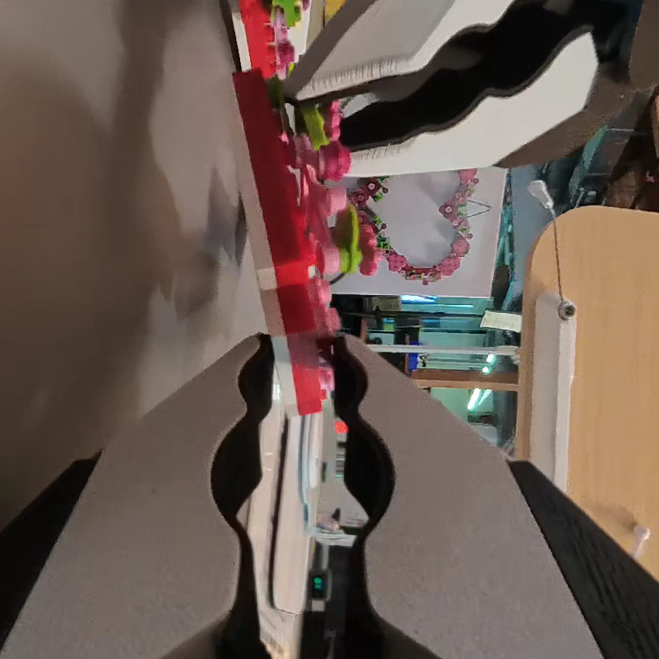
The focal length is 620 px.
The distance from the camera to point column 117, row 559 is 75 millimetres.
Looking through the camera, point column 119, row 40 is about 134 millimetres away.
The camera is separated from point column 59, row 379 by 109 millimetres.
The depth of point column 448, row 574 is 75 millimetres.
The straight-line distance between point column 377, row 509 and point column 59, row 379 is 61 millimetres.
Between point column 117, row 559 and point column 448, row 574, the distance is 42 millimetres.
